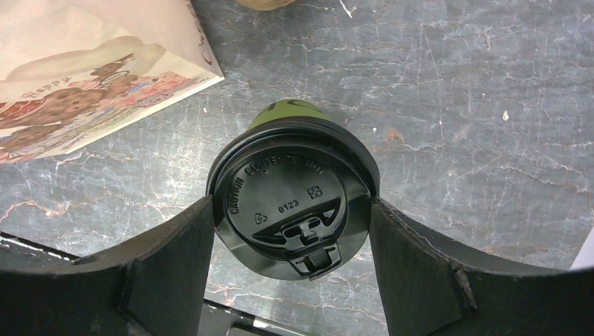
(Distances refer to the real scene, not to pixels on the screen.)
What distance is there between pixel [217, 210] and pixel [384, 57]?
264 mm

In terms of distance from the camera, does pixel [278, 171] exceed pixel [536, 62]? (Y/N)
N

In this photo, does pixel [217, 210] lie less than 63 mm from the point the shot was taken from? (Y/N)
N

